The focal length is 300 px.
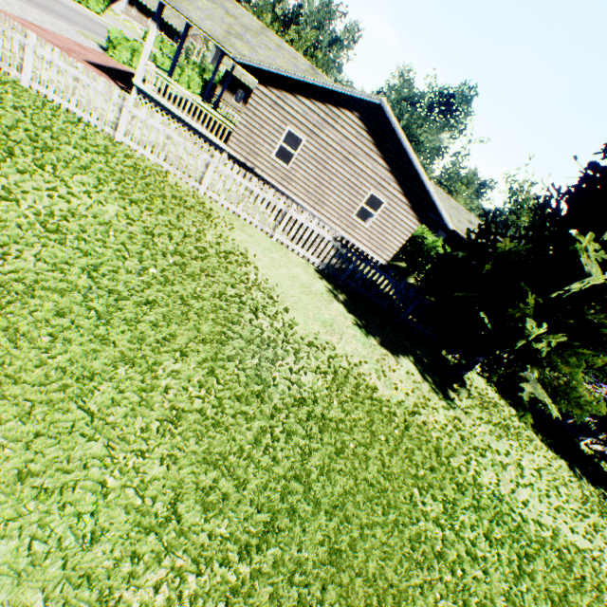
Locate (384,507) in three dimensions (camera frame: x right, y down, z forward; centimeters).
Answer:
(103, 261, 387)

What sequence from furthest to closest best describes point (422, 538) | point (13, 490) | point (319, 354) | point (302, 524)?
point (319, 354) > point (422, 538) > point (302, 524) > point (13, 490)

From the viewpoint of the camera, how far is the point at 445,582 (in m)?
3.56

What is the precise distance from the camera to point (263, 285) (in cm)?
660

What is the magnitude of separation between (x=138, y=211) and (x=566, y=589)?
380 inches

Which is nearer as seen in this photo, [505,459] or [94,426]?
[94,426]

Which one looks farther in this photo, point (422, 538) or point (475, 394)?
point (475, 394)

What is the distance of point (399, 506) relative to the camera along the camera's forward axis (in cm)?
407

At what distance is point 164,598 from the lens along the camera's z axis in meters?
2.14

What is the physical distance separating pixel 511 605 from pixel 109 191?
9.01 meters

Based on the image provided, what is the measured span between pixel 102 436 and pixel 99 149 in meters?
6.99

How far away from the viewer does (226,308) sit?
514 centimetres

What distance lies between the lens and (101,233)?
186 inches

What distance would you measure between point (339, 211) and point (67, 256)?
13549 millimetres

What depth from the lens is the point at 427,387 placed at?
7.65m

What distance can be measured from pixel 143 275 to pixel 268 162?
41.3 ft

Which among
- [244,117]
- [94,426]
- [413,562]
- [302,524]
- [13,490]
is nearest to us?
[13,490]

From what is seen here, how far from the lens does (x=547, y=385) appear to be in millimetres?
7621

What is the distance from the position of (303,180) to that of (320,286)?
29.3ft

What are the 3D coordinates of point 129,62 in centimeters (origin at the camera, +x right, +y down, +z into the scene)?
(-1411, -1957, 2461)

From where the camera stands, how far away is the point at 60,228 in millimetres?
4367

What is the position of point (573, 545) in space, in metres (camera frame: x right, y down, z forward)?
(5.29, 4.75, 5.95)

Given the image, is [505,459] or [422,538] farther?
[505,459]
